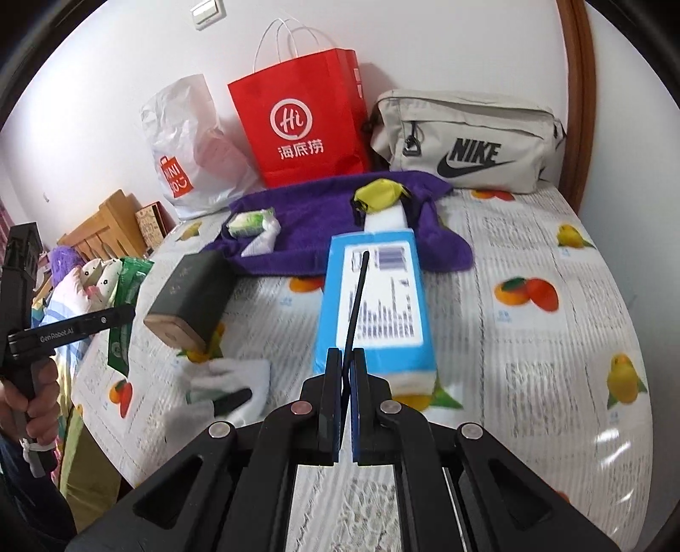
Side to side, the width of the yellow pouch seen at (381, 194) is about 38 mm.
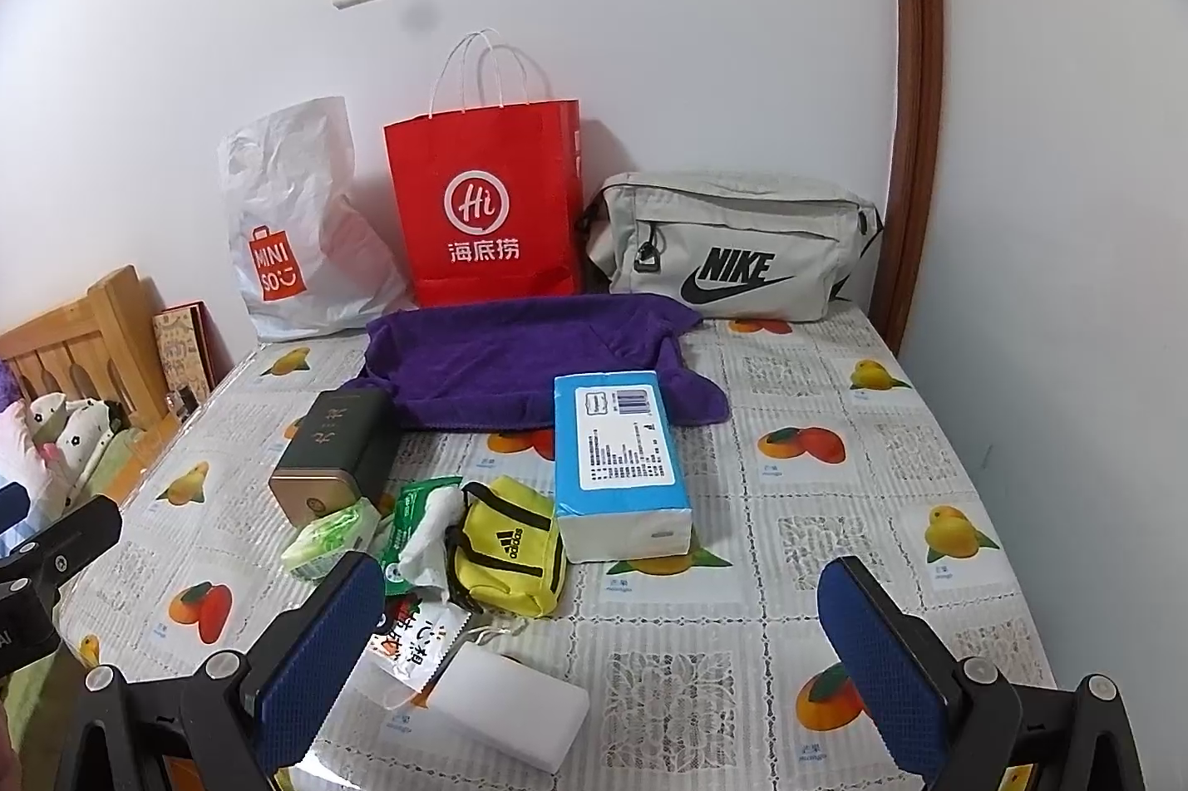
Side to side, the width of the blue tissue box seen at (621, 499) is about 85 mm.
